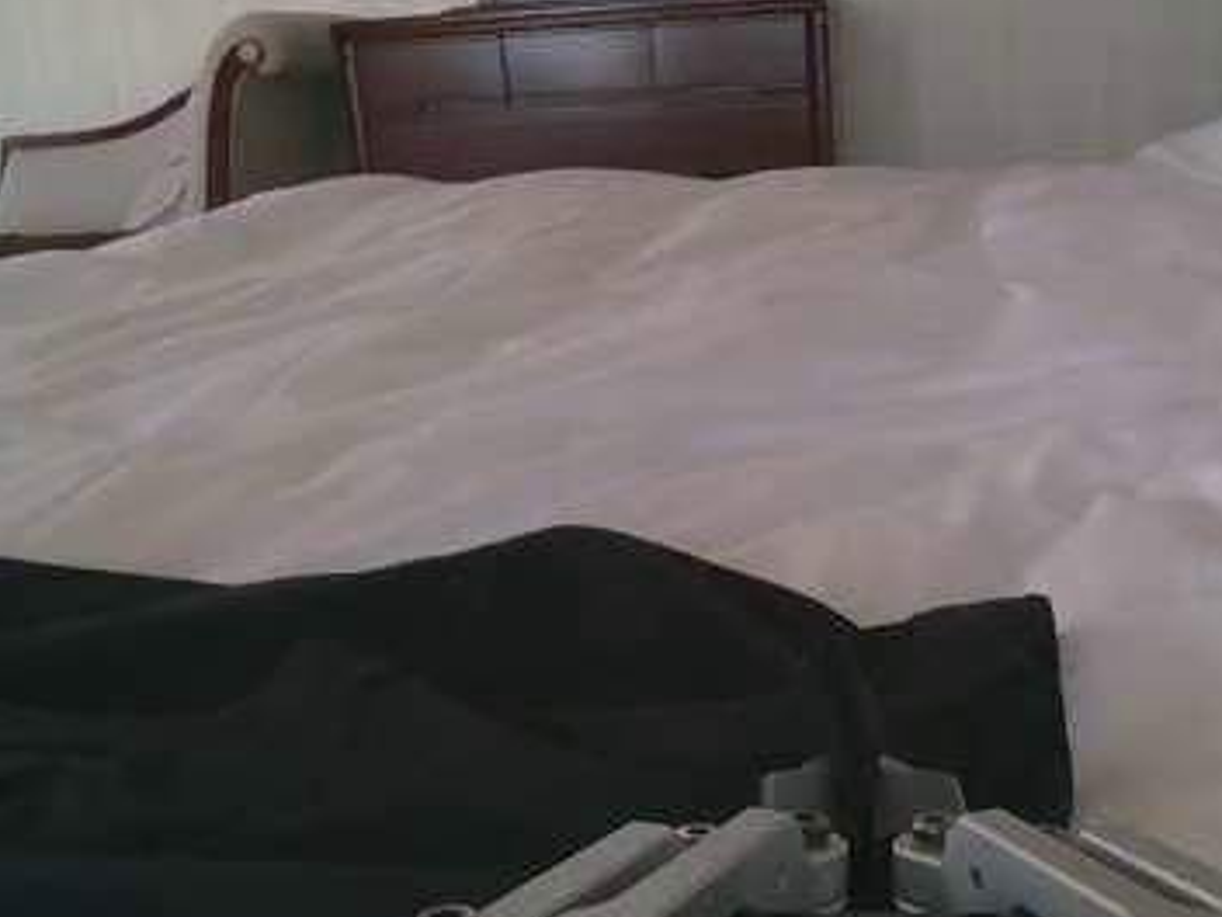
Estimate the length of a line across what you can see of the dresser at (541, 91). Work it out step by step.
Physical size ≈ 114.3 cm
Opposite edges: (348, 100), (830, 78)
Size in pixels = sqrt((830 - 348)^2 + (100 - 78)^2) = 483 px
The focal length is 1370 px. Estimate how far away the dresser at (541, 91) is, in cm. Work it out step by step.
Depth = focal length * physical size / size in pixels = 1370 * 114.3 / 483 = 324.2 cm
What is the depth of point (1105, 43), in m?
3.494
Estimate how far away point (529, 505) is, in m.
0.531
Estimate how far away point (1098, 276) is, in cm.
85.5
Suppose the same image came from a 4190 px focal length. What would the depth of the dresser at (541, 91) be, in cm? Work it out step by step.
Depth = focal length * physical size / size in pixels = 4190 * 114.3 / 483 = 991.5 cm
